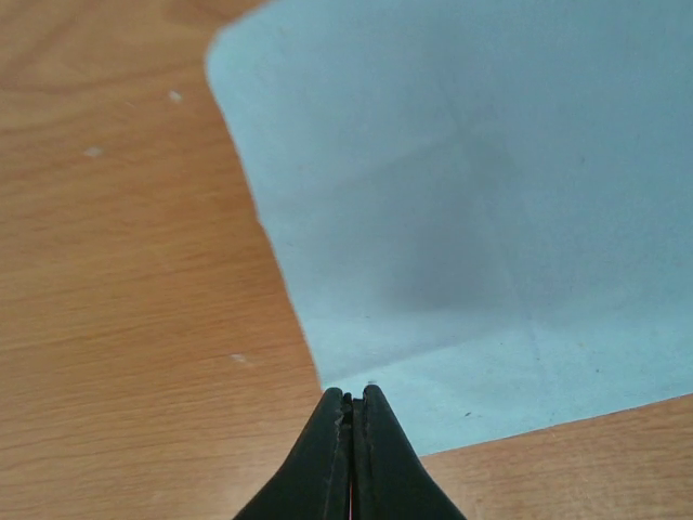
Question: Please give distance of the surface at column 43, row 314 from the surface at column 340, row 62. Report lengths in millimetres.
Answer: 135 millimeters

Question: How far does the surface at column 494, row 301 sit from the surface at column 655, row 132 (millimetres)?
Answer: 57 millimeters

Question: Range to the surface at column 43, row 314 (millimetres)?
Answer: 151 millimeters

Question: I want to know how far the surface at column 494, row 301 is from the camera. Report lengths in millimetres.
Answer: 116 millimeters

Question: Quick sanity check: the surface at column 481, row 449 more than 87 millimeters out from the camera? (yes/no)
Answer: yes

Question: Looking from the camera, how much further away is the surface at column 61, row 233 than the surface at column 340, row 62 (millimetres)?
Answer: 28 millimeters

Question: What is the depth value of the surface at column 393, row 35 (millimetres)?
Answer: 114 millimeters

